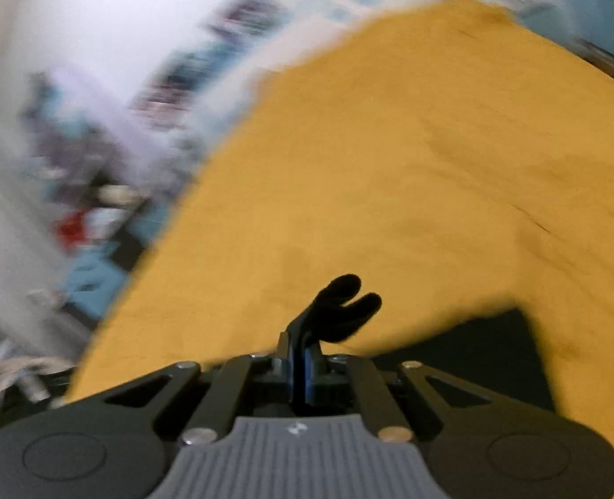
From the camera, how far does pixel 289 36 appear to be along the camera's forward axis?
4.765 feet

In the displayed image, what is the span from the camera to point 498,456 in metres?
0.04

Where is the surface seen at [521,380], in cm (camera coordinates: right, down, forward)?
(16.5, 9.8, 20.0)

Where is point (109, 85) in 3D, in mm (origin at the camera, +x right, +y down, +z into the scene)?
(-1284, -1090, 1699)

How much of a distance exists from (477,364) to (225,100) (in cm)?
191.8

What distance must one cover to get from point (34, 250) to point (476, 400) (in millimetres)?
3075

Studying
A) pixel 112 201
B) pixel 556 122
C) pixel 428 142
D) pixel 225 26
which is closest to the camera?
pixel 556 122

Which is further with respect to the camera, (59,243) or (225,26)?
(59,243)

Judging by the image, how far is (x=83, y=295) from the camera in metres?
1.76

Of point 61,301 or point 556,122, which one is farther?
point 61,301

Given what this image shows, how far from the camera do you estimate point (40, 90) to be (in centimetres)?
149.7

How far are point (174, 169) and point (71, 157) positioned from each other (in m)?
0.85

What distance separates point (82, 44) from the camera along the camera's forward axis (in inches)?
57.51

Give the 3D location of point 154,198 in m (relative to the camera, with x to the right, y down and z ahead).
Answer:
(-0.976, -0.336, 1.963)

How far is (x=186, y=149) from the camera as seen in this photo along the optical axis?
2.04 m

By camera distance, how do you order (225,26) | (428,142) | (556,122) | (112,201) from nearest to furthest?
(556,122) < (428,142) < (225,26) < (112,201)

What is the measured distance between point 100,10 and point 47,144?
1.04m

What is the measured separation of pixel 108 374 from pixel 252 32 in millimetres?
1671

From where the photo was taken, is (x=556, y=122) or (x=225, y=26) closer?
(x=556, y=122)

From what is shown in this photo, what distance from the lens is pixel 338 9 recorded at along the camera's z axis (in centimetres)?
130.8

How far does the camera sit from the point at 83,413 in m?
0.05

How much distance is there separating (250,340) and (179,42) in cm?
180.2

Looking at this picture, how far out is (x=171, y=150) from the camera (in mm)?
2027
